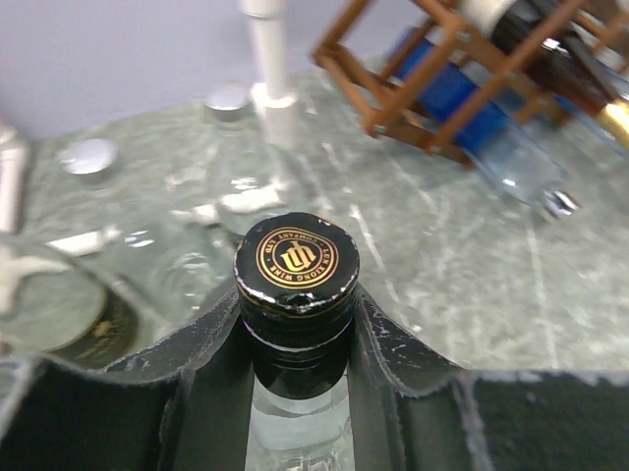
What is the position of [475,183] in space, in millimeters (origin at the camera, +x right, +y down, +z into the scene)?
(210, -69, 550)

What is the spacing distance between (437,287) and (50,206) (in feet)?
1.70

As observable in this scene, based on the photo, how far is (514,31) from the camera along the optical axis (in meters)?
0.46

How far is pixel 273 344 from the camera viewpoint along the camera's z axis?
0.09 meters

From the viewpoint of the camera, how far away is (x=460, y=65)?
0.52 meters

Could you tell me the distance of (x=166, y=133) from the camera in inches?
24.91

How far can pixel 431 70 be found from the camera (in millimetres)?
371

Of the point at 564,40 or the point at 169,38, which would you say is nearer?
the point at 564,40

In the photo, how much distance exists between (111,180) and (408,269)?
1.076 ft

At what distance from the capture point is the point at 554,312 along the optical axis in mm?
456

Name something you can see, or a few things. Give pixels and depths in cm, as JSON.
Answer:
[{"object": "wine bottle", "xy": [298, 259], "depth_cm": 10.3}]

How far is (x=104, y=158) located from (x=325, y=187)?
1.029 ft

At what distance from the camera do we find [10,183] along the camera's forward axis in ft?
1.90

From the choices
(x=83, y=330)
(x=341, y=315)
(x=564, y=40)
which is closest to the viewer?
(x=341, y=315)

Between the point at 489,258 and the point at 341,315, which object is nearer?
the point at 341,315

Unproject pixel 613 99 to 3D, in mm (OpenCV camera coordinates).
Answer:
(300, -137, 416)

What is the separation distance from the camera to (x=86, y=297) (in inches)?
14.46

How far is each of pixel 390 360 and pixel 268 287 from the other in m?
0.03
